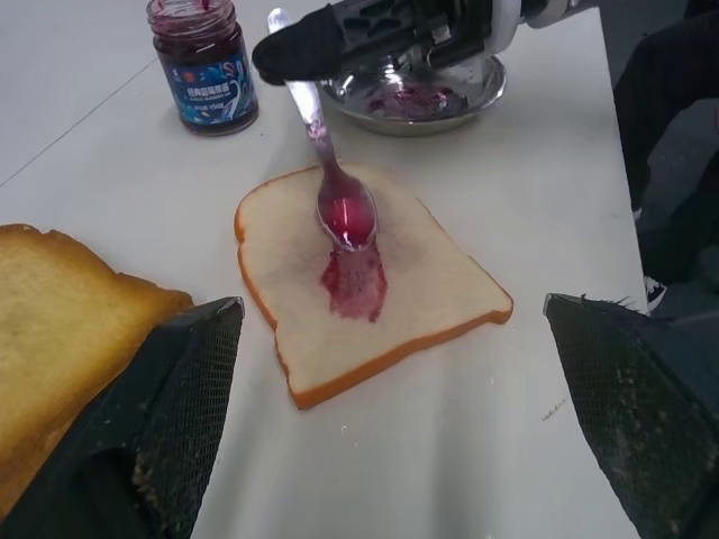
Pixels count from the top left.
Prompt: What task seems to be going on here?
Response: Spreading jam on bread

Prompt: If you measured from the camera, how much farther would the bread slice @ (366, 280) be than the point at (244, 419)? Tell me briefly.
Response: It's 1.4 inches farther away.

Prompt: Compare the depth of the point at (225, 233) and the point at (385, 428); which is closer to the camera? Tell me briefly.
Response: The point at (385, 428) is nearer the lens.

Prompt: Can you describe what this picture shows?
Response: A robot gripper holds a spoon that is smearing dark red jam on a slice of bread on a white surface, with a jar and a metal dish nearby.

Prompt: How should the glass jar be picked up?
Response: Grip its sides firmly and keep it upright

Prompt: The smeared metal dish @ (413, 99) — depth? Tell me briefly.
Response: Estimated at 13.1 inches.

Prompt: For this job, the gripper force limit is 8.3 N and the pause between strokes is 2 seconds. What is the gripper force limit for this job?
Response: The gripper force limit is 8.3 N.

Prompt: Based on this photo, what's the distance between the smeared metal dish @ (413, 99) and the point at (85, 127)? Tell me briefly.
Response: Estimated: 9.6 inches.

